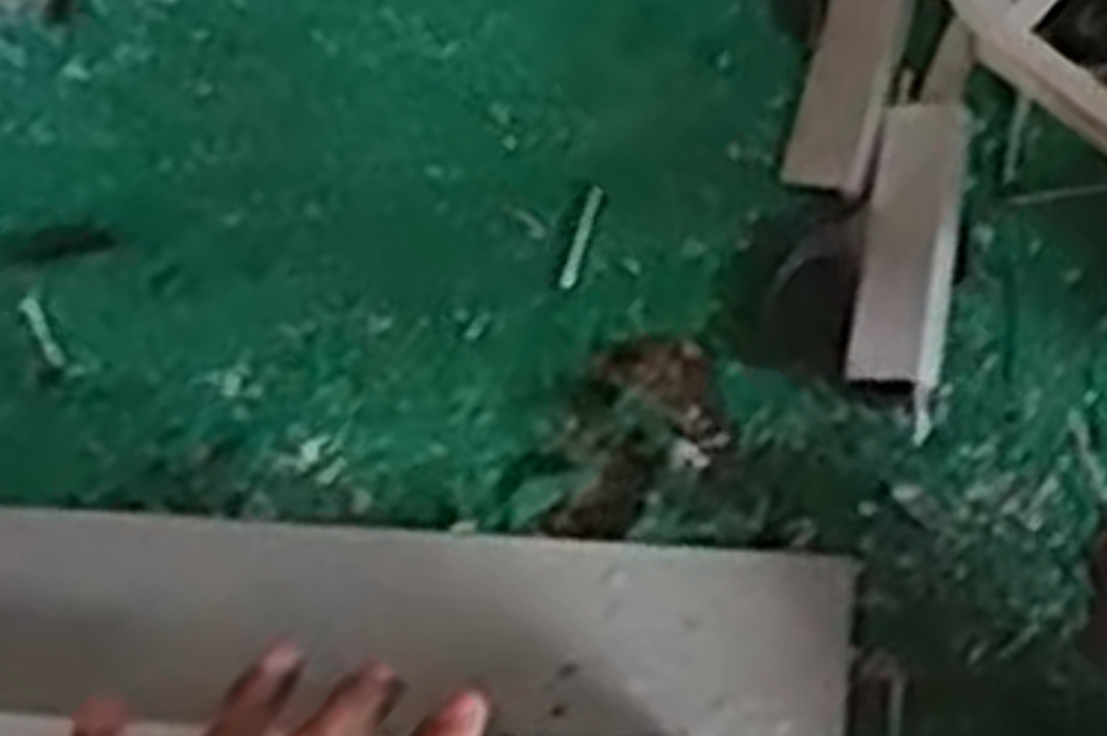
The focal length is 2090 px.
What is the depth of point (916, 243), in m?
0.662
